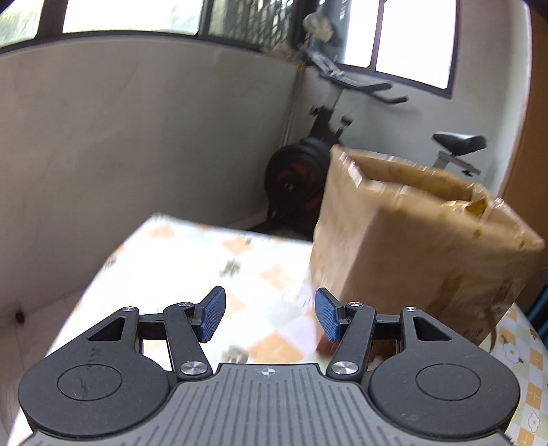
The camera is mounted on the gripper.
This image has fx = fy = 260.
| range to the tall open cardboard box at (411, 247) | 197mm |
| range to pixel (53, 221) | 671mm |
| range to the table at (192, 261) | 421mm |
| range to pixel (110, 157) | 772mm |
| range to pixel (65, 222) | 713mm |
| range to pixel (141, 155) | 873mm |
